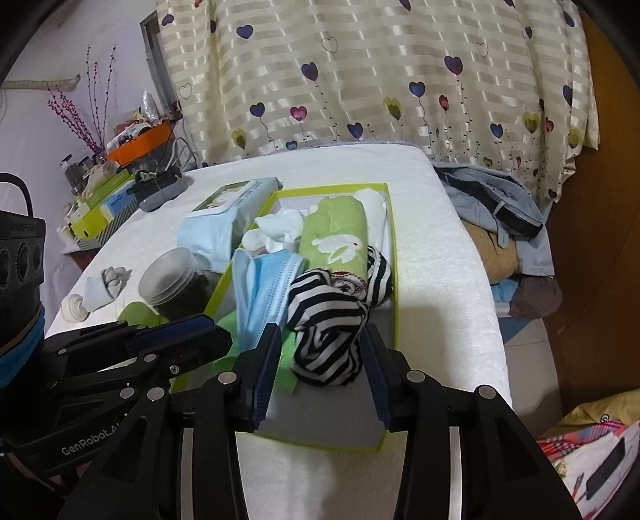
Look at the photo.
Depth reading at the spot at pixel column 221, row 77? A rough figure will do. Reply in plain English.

It's about 0.53 m away.

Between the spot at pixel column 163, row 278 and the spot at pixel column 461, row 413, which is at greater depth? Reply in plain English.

The spot at pixel column 163, row 278, by depth.

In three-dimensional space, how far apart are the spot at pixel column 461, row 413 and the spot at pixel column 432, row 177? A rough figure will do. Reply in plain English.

About 0.38 m.

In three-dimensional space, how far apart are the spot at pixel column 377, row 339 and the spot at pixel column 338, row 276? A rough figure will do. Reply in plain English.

Just about 0.07 m.

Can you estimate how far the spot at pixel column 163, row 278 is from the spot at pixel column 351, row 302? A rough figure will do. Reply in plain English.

Just about 0.18 m.

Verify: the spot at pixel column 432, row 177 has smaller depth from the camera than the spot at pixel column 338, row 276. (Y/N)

N

